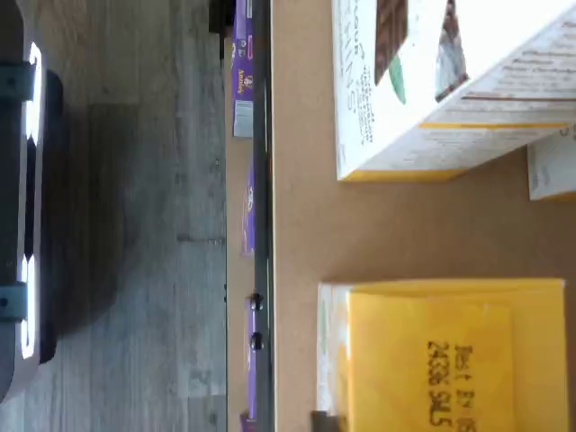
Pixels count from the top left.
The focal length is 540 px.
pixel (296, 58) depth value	253 millimeters
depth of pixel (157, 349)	938 millimeters
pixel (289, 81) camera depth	251 millimeters
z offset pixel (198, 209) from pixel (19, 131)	359 millimeters
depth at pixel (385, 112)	177 millimeters
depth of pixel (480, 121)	156 millimeters
